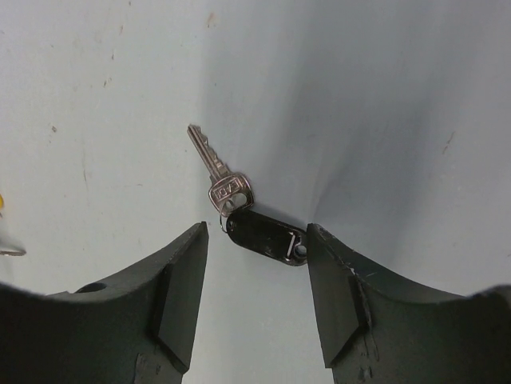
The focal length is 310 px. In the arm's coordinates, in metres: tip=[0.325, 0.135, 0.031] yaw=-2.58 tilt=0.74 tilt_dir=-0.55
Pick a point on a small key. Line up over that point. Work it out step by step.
Small key: pixel (231, 194)
Spot straight below the gripper: (264, 222)
Error right in the picture ~ -0.022 m
Error up in the picture ~ 0.012 m
Picture right, in the arm's axes = (cos(yaw), sin(yaw)) = (cos(-2.58), sin(-2.58)) = (-0.846, -0.533)
Picture up, in the arm's axes = (-sin(yaw), cos(yaw)) = (0.533, -0.846)
Move = error right * picture right + error up * picture up = -0.022 * (-0.846, -0.533) + 0.012 * (0.533, -0.846) = (0.025, 0.002) m
Target = tip + move = (0.325, 0.135) + (0.025, 0.002) = (0.350, 0.137) m
Distance to move = sqrt(0.025**2 + 0.002**2) = 0.025 m
Lined up to begin with (within 0.02 m)? 0.025 >= 0.02, so no
